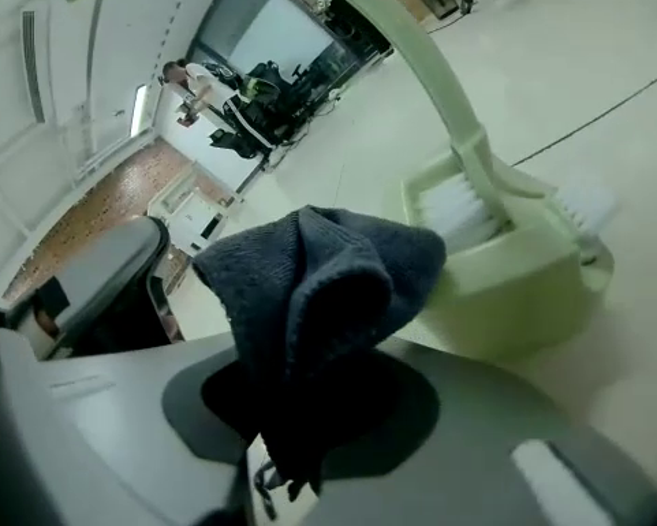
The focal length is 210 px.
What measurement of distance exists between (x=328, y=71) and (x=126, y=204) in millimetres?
4231

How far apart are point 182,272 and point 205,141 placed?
2620 millimetres

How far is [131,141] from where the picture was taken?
2.664 metres

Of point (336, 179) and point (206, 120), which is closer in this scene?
point (336, 179)

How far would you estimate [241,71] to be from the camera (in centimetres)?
234.1

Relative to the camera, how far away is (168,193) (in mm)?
1582

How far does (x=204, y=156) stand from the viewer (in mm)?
3522

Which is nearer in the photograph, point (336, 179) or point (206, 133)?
point (336, 179)

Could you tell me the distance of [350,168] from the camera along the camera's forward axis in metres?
0.453

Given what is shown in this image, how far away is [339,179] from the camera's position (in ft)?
1.530

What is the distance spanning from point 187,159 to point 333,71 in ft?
11.932

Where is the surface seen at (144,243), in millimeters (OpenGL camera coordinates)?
(-96, 6, -84)

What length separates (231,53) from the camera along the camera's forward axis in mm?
2084

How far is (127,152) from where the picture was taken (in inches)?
103.34

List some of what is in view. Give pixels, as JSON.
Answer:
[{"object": "cloth", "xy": [328, 279]}, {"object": "holder", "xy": [512, 290]}]

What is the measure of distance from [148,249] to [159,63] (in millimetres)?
4601

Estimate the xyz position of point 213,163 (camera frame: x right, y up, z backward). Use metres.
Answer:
(-2.437, 2.062, -3.646)

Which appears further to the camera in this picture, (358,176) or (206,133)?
(206,133)
